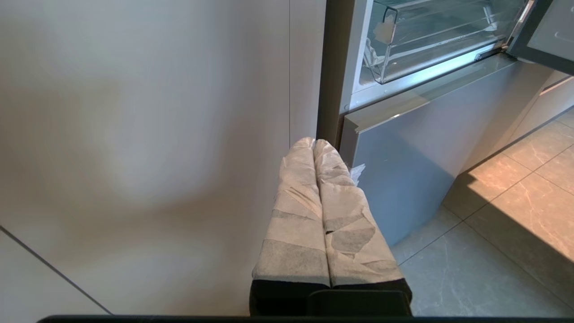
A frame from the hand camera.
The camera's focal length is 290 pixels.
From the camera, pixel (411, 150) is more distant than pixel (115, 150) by 0.337 m.
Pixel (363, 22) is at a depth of 0.484 m.
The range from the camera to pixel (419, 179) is 0.903 m.
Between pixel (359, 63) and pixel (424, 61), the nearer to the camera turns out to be pixel (359, 63).
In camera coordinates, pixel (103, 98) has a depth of 0.352 m.
